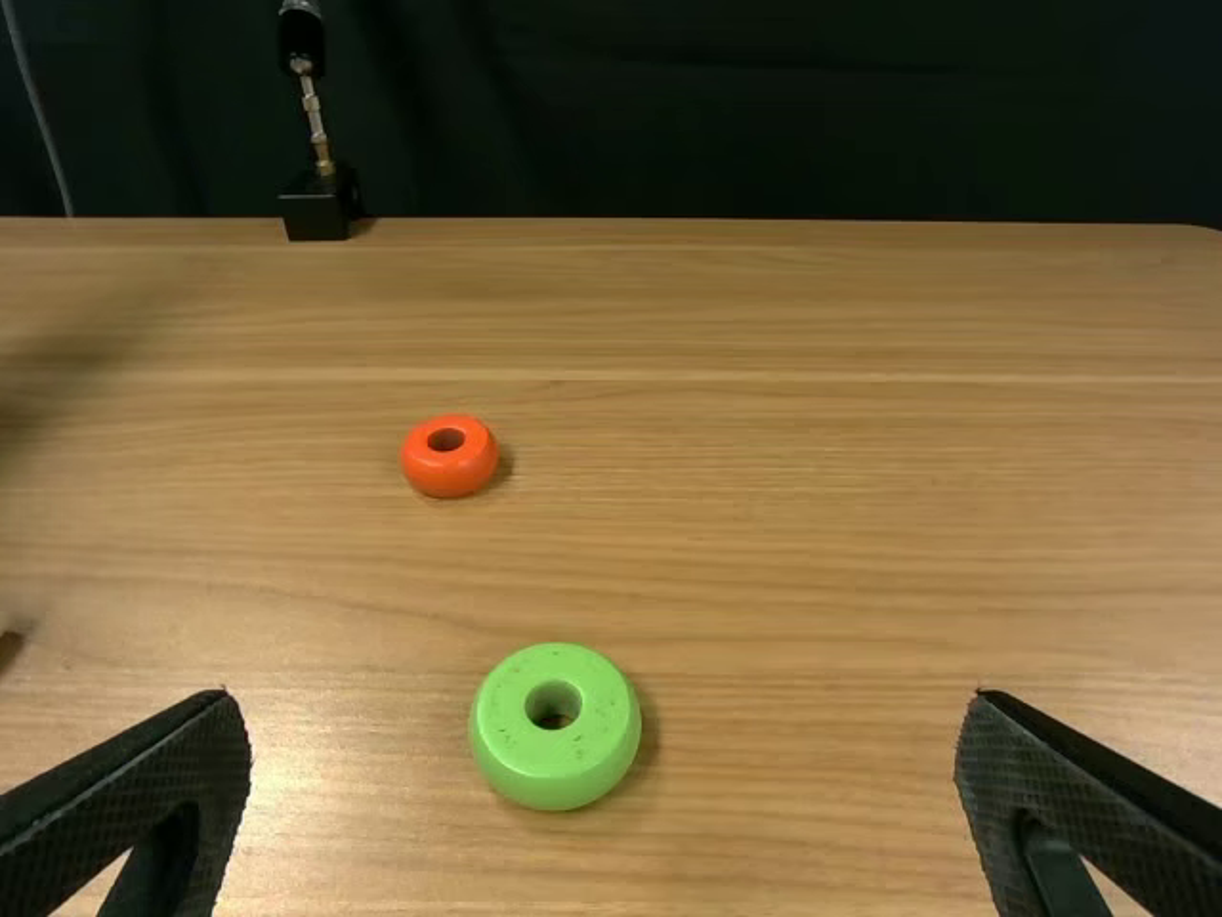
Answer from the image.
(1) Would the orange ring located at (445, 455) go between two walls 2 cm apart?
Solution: No
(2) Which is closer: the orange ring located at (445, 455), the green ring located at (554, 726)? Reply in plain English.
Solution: I'd say the green ring.
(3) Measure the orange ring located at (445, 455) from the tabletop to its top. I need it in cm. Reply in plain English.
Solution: It stands 2.0 cm high.
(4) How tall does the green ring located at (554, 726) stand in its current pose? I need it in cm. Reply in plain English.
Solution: I'd say 2.1 cm.
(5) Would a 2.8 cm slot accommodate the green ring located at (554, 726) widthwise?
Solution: No
